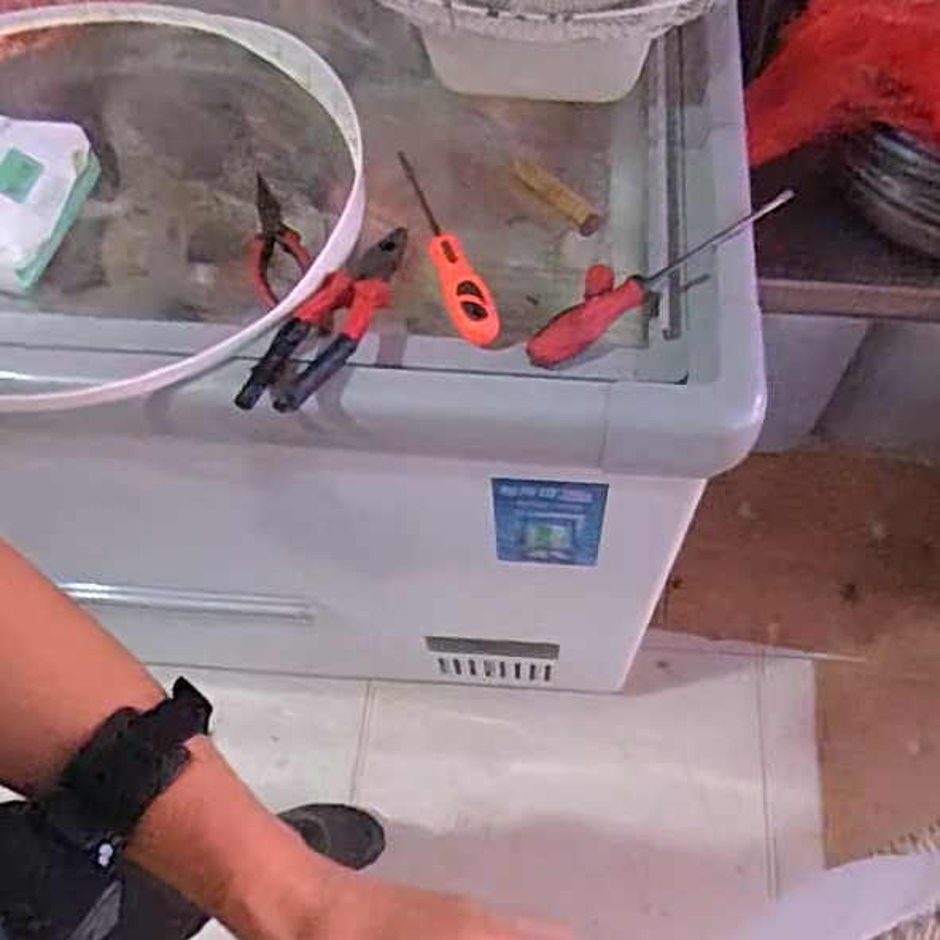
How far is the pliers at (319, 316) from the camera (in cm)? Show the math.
Edge pixels: (237, 406), (408, 235)
Physical span across the view ≈ 18.0 cm
Span in pixels = √((408 − 237)² + (406 − 235)²) = 242 px
Focal length ≈ 900 px
Distance = focal length × physical span ÷ span in pixels = 900 × 18.0 ÷ 242 = 66.9 cm
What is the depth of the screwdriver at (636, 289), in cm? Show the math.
Edge pixels: (543, 367), (784, 190)
Physical span across the view ≈ 23.3 cm
Span in pixels = √((784 − 543)² + (367 − 190)²) = 299 px
Distance = focal length × physical span ÷ span in pixels = 900 × 23.3 ÷ 299 = 70.1 cm
